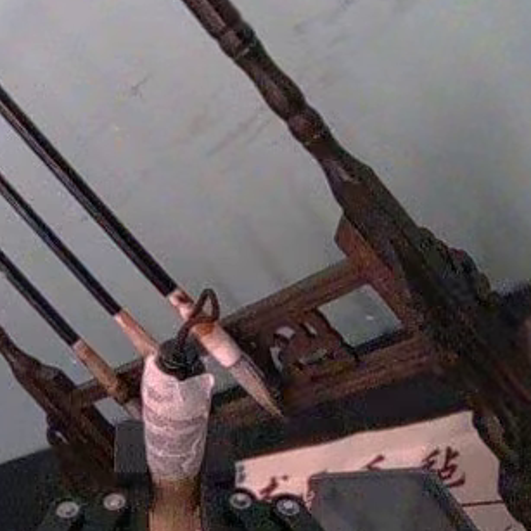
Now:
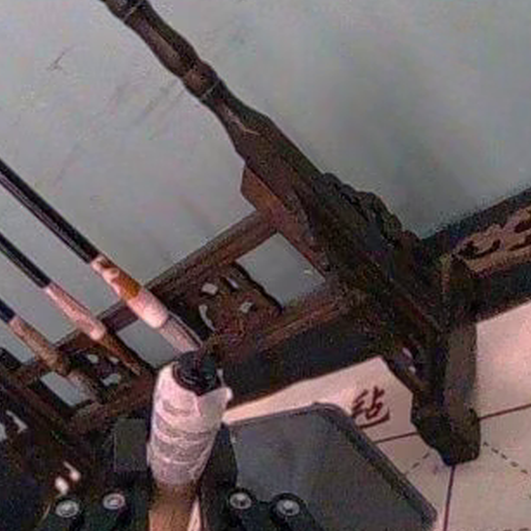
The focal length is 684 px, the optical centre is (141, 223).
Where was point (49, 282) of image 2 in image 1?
[119, 310]
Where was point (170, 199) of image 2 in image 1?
[236, 233]
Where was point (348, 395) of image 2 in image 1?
[420, 452]
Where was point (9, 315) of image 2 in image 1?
[73, 338]
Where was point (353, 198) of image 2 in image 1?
[446, 254]
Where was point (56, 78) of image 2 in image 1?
[134, 103]
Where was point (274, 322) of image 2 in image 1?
[350, 372]
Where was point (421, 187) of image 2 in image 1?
[501, 244]
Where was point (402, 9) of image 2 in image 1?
[503, 65]
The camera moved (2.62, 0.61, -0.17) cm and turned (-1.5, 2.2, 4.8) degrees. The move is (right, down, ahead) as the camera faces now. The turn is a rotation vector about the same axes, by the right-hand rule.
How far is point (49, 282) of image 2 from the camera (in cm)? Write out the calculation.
Same point in image 1: (119, 310)
Lens distortion: small
Without the rotation = (119, 310) rotated by (1.5, -2.2, -4.8) degrees = (99, 295)
Shift in x = 99 − 49 = 50 px
Pixels from centre = 99 − 141 = -42 px
Depth = (focal length × move right − pixels from centre × move ahead) ÷ shift = (684 × 2.62 − (-42) × (-0.17)) ÷ 50 = (1792.08 − 7.14) ÷ 50 = 1784.94 ÷ 50 = 35.7 cm
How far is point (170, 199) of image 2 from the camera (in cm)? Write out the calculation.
Same point in image 1: (236, 233)
Lens distortion: small
Without the rotation = (236, 233) rotated by (1.5, -2.2, -4.8) degrees = (209, 208)
Shift in x = 209 − 170 = 39 px
Pixels from centre = 209 − 141 = 68 px
Depth = (focal length × move right − pixels from centre × move ahead) ÷ shift = (684 × 2.62 − 68 × (-0.17)) ÷ 39 = (1792.08 − (-11.56)) ÷ 39 = 1803.64 ÷ 39 = 46.2 cm
